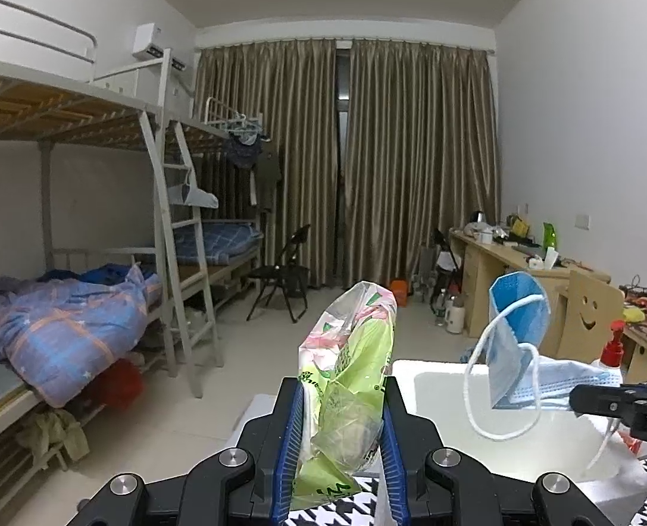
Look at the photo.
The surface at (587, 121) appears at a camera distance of 1698mm.
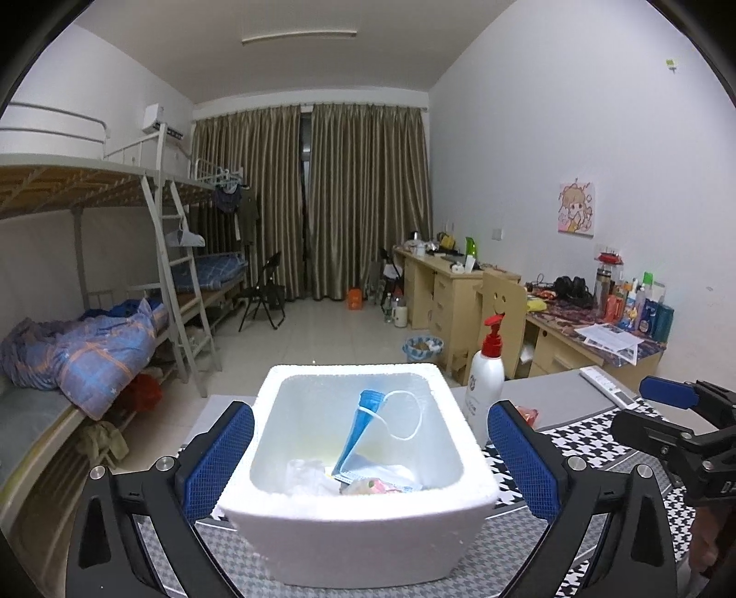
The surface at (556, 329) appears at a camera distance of 802mm.
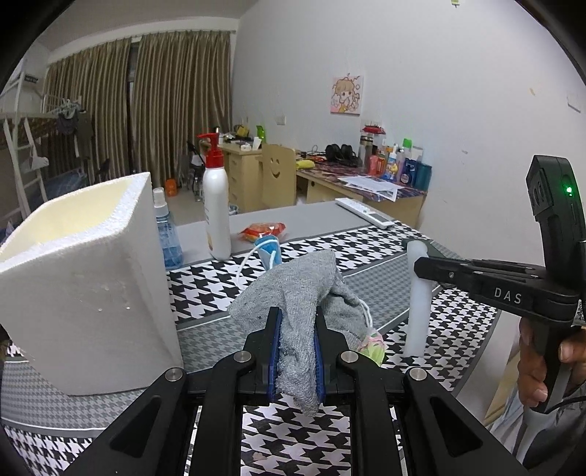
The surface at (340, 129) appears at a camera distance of 1384mm.
